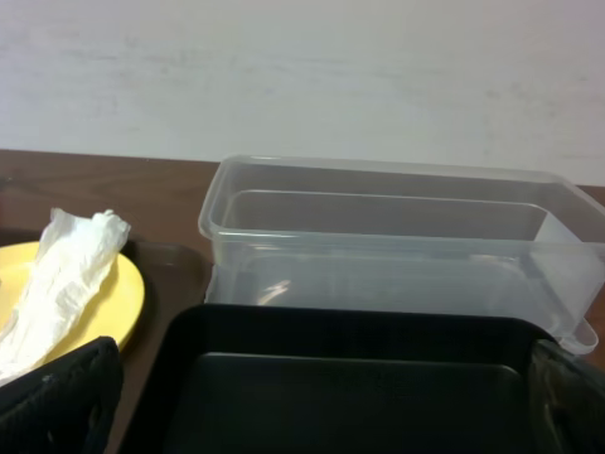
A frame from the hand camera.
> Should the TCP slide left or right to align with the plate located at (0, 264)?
Left!
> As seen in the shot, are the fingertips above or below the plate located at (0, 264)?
The fingertips appear below the plate located at (0, 264) in the shot.
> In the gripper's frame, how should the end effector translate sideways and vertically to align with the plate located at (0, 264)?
Go 28 centimeters left and 10 centimeters down.
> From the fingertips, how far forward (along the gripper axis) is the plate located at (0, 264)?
Roughly 23 centimeters ahead of the tips.
